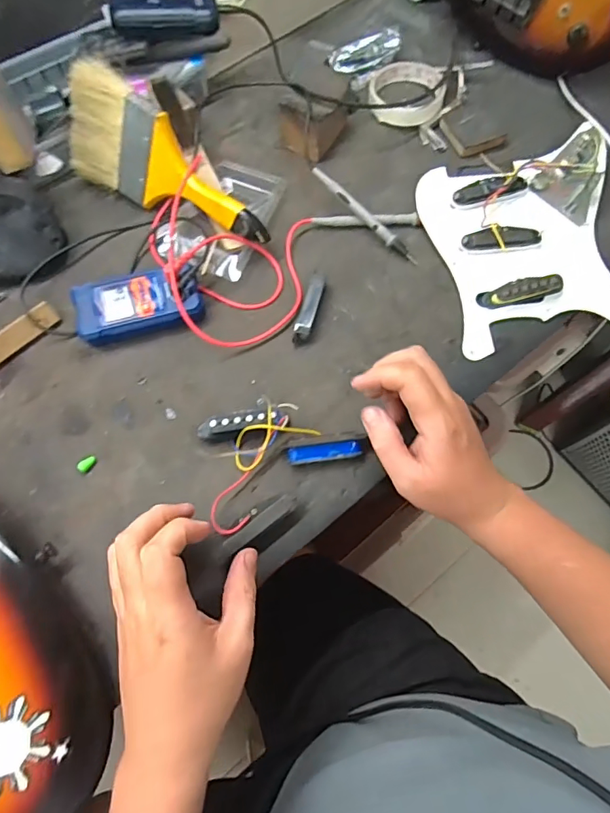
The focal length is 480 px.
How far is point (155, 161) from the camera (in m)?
0.445
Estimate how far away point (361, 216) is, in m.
0.483
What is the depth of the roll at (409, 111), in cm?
54.8
